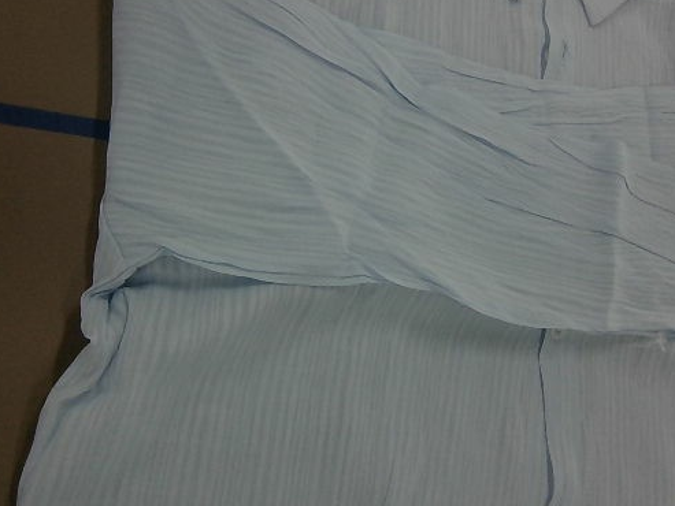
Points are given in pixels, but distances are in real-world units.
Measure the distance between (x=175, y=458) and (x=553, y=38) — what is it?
34.7 cm

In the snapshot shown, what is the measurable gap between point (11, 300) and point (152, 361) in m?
0.07

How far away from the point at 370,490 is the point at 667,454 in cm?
20.0

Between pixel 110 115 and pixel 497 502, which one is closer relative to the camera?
pixel 110 115

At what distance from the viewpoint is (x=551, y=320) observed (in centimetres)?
37.4

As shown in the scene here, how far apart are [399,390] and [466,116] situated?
0.551 feet

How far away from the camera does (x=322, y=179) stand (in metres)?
0.34

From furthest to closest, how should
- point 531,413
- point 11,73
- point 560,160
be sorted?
point 560,160
point 531,413
point 11,73

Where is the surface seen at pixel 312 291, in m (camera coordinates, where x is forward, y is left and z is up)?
(0.324, 0.013, -0.020)

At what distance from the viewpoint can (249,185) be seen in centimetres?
32.3

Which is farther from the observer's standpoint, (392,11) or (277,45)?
(392,11)

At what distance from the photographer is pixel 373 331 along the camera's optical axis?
338mm

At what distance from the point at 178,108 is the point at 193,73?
22mm

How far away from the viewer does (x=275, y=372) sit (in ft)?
1.04

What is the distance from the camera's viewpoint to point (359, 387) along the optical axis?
331 mm

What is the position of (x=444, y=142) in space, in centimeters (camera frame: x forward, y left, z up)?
(37.5, -6.3, 6.5)

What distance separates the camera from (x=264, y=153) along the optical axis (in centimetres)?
32.9

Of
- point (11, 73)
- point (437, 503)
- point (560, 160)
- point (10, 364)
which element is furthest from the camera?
point (560, 160)

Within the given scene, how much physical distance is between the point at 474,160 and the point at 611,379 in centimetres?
15.7

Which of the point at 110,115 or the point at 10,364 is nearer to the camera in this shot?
the point at 10,364

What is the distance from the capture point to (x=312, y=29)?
357 mm

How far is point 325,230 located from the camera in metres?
0.33

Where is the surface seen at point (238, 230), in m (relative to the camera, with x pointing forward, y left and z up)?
(0.316, 0.049, 0.011)
